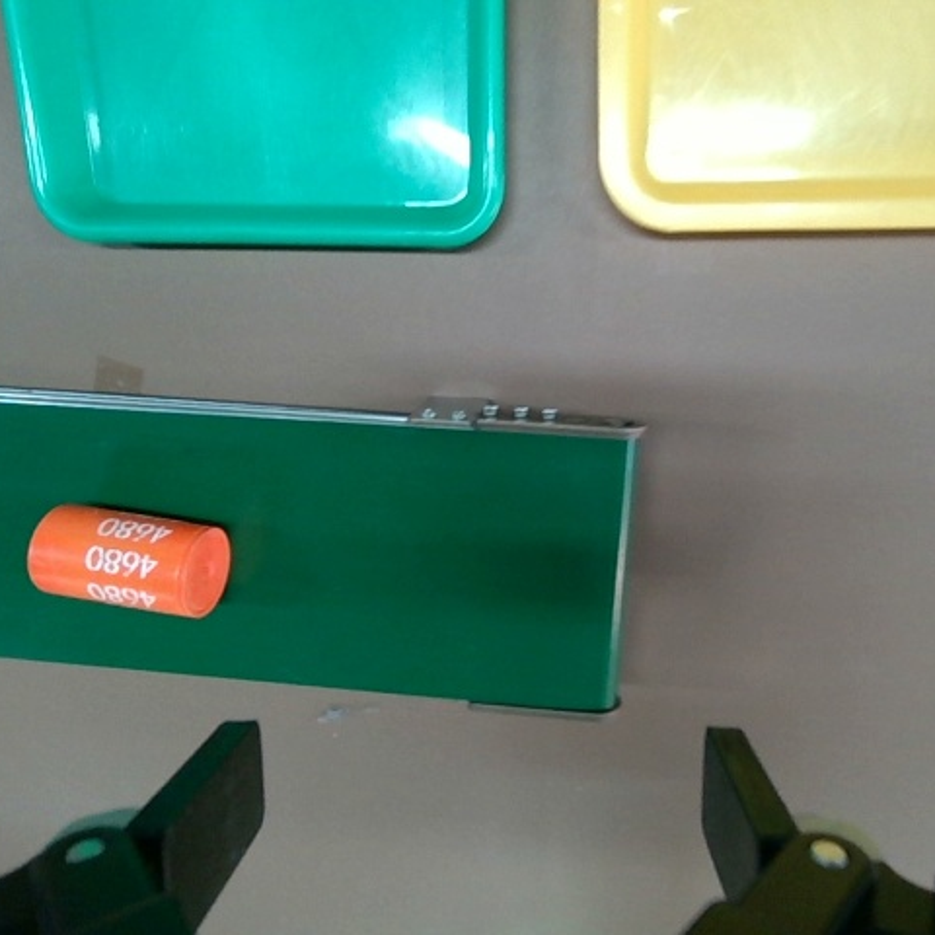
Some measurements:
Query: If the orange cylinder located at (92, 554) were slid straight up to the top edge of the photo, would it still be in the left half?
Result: Yes
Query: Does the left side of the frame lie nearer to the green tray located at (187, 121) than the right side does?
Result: Yes
